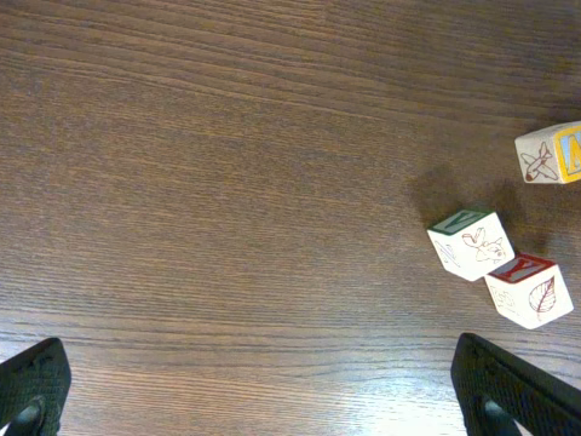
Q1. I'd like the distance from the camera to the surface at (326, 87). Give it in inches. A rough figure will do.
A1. 9 inches

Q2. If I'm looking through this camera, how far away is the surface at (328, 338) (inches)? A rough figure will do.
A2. 10 inches

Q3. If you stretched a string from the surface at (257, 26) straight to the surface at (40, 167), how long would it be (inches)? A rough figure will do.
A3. 6 inches

